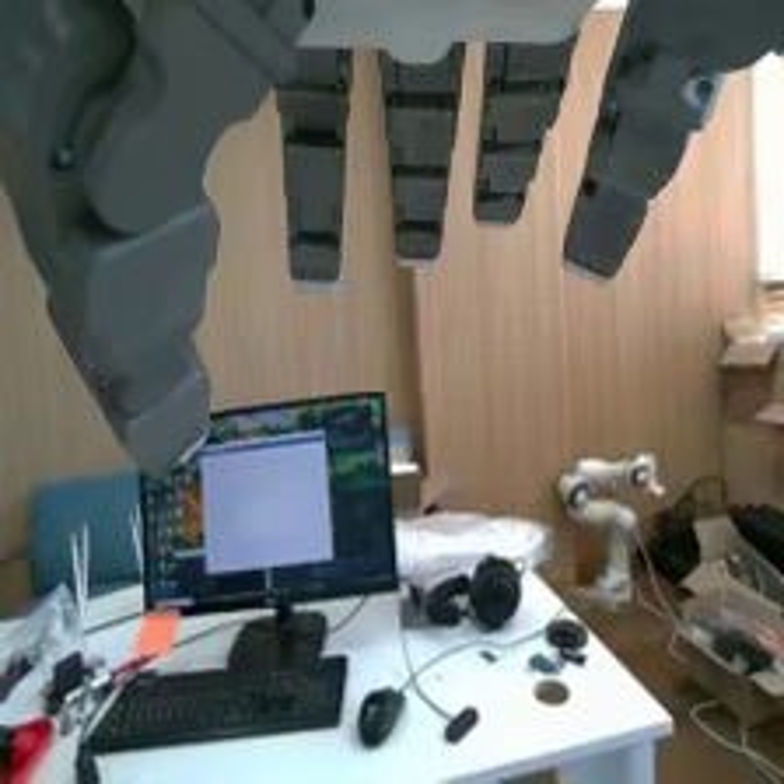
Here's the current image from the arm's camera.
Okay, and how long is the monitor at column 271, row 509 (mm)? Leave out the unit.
535
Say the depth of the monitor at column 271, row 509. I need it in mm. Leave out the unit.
1024
